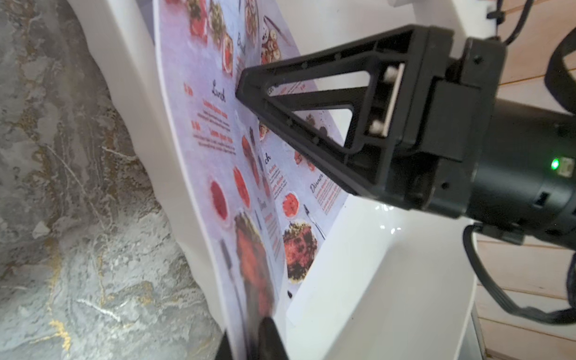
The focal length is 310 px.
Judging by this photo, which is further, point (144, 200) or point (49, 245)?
point (144, 200)

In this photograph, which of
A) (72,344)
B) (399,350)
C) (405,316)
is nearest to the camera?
(72,344)

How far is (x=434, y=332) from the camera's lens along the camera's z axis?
274 mm

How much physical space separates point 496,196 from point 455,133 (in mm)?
38

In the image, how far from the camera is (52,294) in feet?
0.410

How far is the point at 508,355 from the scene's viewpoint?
0.562 meters

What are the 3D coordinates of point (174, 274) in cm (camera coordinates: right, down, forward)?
(-6.2, 4.7, 16.7)

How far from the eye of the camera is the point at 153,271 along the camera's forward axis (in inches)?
6.21

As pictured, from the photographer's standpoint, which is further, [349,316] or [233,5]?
[349,316]

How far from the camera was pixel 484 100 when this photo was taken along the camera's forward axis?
124 mm

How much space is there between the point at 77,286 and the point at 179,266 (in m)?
0.050

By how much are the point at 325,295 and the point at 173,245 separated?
0.141m

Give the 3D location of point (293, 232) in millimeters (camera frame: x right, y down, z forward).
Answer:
(3, 35, 228)

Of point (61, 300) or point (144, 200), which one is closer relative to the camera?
point (61, 300)

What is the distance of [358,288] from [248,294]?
22.7cm

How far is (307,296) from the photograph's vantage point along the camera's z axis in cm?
24.4

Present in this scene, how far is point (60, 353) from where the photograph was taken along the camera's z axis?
5.03 inches

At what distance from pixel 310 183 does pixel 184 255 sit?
112 millimetres

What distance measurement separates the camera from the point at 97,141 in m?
0.136

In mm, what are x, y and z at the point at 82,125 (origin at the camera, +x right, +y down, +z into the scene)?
(-94, -23, 131)

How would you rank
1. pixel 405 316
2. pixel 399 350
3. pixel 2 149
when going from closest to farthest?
1. pixel 2 149
2. pixel 399 350
3. pixel 405 316

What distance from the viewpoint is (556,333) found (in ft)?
1.636
